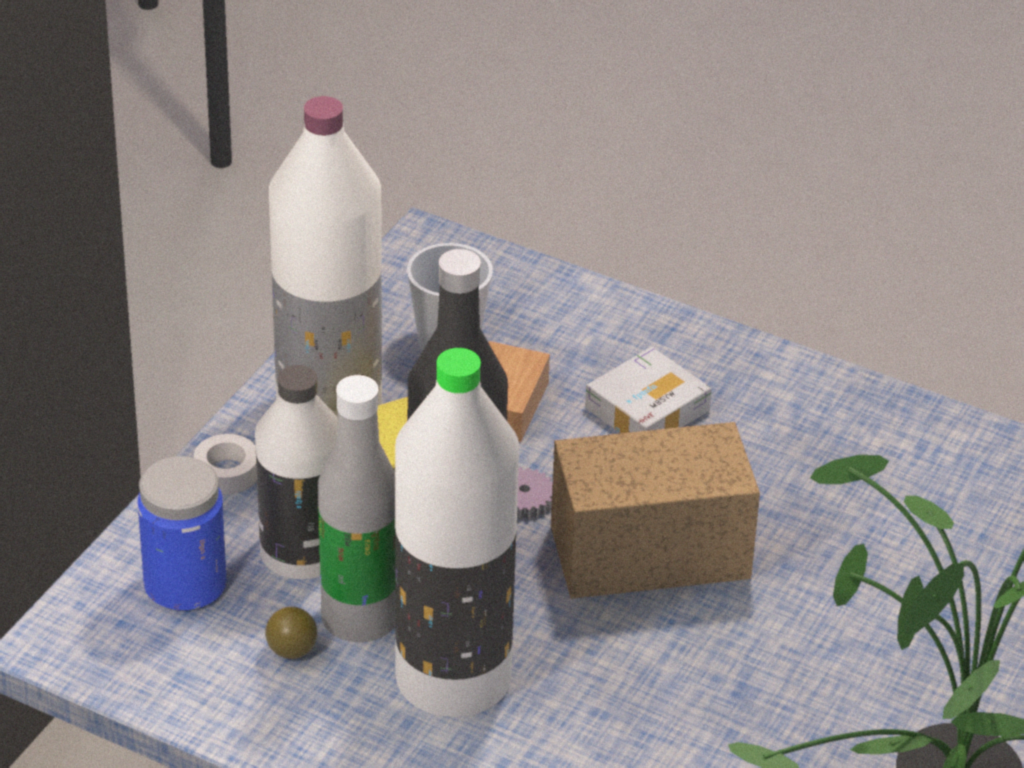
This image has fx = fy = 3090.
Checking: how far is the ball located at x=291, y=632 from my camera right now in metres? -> 2.33 metres.
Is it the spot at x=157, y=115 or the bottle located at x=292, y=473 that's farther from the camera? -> The spot at x=157, y=115.
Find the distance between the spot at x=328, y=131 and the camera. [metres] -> 2.37 metres.
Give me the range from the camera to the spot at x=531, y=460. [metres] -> 2.53 metres.
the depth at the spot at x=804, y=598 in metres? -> 2.42 metres.
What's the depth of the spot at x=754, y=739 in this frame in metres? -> 2.31 metres.
